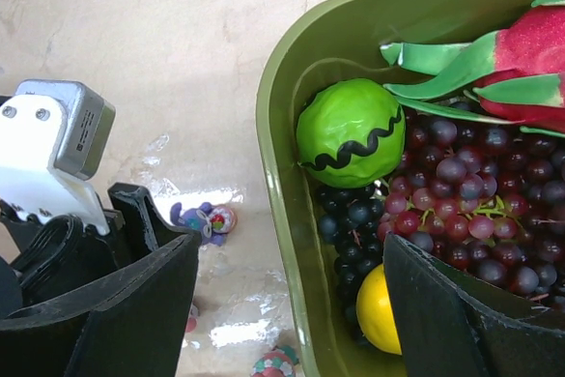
> Which lateral direction in the image, right or left, should the green ball be shifted to align with the gripper?
left
> To reach the green ball, which way would the small purple toy need to slide across the image, right or left?
right
> The small purple toy is fixed in place. Closer to the camera or farther from it: which way does the green ball have to go to reach it?
farther
> Measured from the small purple toy, is the green ball up or down in the camera frame?
up
